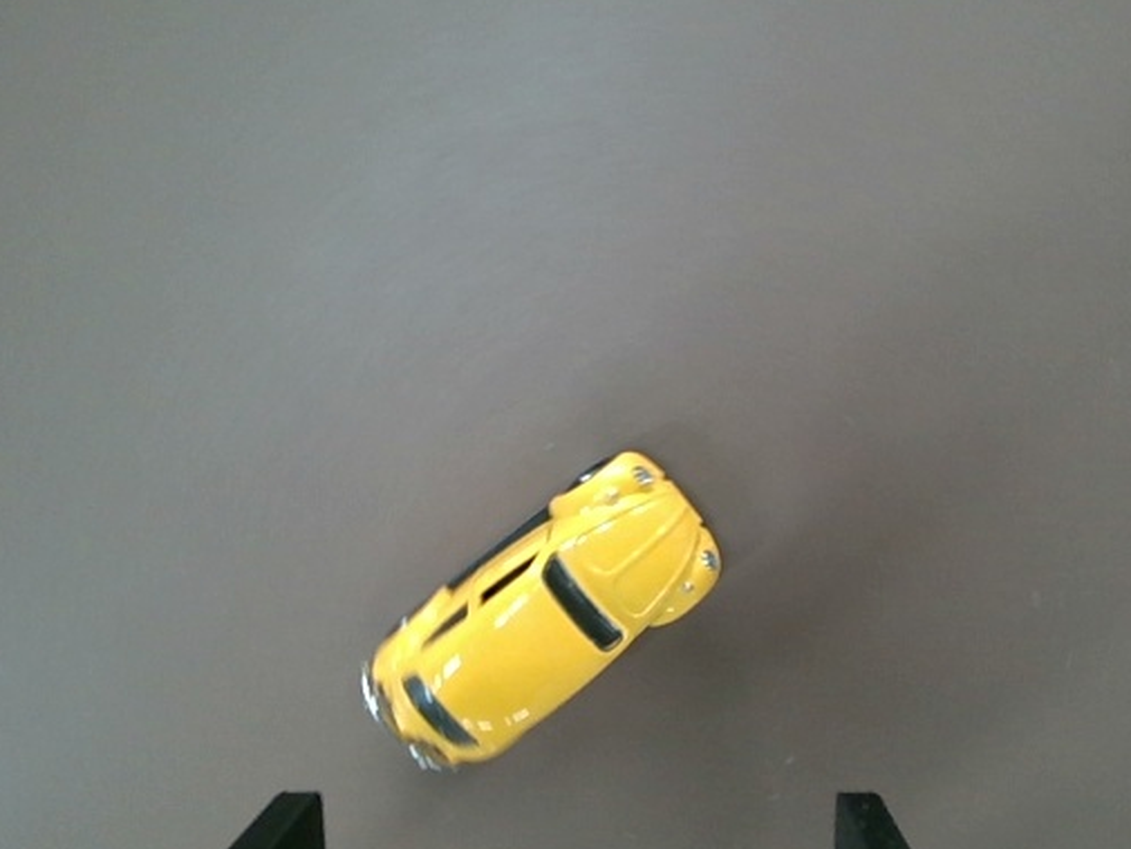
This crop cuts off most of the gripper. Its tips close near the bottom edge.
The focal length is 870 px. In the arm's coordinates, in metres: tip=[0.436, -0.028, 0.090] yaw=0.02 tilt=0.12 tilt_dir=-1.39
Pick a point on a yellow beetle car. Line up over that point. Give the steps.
Yellow beetle car: at (612, 561)
Going straight down, the gripper lands at: (592, 661)
Offset right in the image ≈ 0.007 m
Offset up in the image ≈ 0.026 m
Image right, in the arm's axes = (cos(yaw), sin(yaw)) = (cos(0.02), sin(0.02)) = (1.000, 0.020)
Image up, in the arm's axes = (-sin(yaw), cos(yaw)) = (-0.020, 1.000)
Move = offset right * image right + offset up * image up = 0.007 * (1.000, 0.020) + 0.026 * (-0.020, 1.000) = (0.006, 0.026) m
Goal = tip + move = (0.436, -0.028) + (0.006, 0.026) = (0.442, -0.002) m
Length of the move = sqrt(0.006^2 + 0.026^2) = 0.027 m
Already lined up (within 0.02 m)? 0.027 >= 0.02, so no
